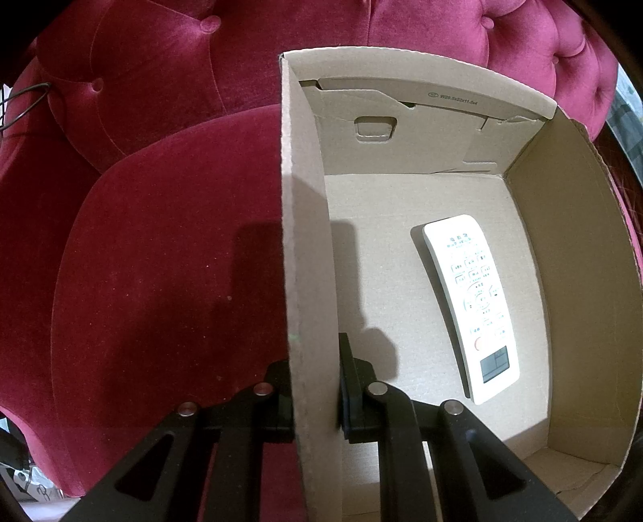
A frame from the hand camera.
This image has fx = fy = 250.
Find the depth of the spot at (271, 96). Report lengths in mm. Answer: 249 millimetres
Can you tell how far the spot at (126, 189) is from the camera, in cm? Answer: 23 centimetres
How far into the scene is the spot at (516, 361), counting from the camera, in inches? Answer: 5 inches
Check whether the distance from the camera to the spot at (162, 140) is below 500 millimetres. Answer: yes
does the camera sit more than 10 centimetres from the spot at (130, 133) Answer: yes
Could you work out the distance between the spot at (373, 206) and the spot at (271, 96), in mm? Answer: 209 millimetres
